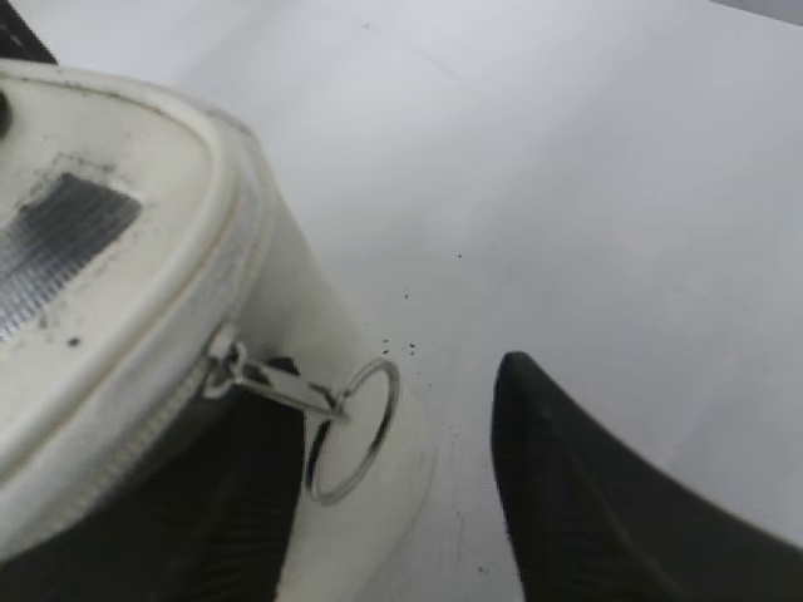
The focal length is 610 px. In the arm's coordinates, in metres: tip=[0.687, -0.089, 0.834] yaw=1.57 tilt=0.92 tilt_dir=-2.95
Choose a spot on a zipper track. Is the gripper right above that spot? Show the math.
Zipper track: at (143, 430)
Spot straight below the gripper: (463, 481)
Error right in the image ≈ -0.024 m
Error up in the image ≈ -0.012 m, ignoring height (the point only appears above the landing spot because of the viewpoint)
Image right, in the arm's axes = (cos(yaw), sin(yaw)) = (cos(1.57), sin(1.57)) = (0.001, 1.000)
Image up, in the arm's axes = (-sin(yaw), cos(yaw)) = (-1.000, 0.001)
Move = error right × image right + error up × image up = -0.024 × (0.001, 1.000) + (-0.012) × (-1.000, 0.001) = (0.012, -0.024) m
Goal = tip + move = (0.687, -0.089) + (0.012, -0.024) = (0.699, -0.113) m
Length of the move = √(0.012² + (-0.024)²) = 0.027 m
Lined up (within 0.02 m)? 0.027 ≥ 0.02, so no
